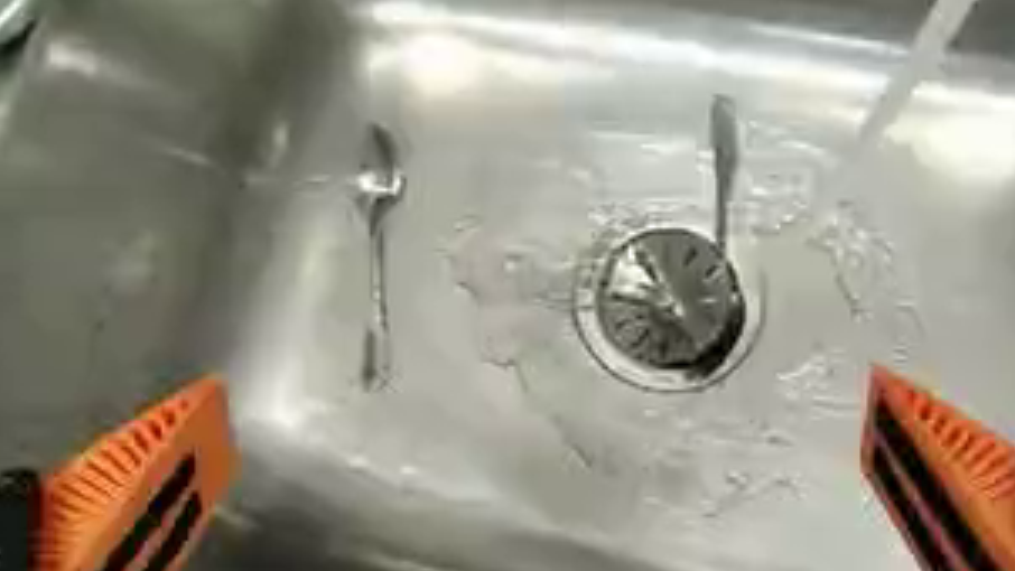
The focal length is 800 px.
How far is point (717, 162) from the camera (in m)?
0.497
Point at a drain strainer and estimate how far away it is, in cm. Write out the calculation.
Pixel: (663, 310)
Endpoints: (579, 307), (751, 307)
Size in pixels = 751 - 579 = 172 px
Physical size ~ 10.2 cm
Distance = focal length * physical size / size in pixels = 800 * 10.2 / 172 = 47.4 cm
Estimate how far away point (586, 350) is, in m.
0.479
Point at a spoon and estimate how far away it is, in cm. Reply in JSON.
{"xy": [381, 179], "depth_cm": 49.8}
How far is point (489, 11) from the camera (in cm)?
50.9
